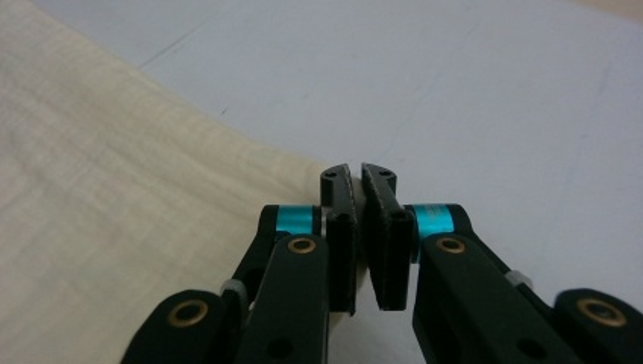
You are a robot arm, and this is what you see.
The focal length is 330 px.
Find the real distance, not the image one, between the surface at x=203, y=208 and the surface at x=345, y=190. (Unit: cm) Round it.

7 cm.

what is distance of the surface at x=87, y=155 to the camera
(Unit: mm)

147 mm.

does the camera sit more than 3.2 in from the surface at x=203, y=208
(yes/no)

Yes.

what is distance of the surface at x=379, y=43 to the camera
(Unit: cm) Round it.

18 cm.

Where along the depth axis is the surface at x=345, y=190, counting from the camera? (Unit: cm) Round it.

9 cm.

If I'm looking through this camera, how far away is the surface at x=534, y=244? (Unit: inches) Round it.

5 in.

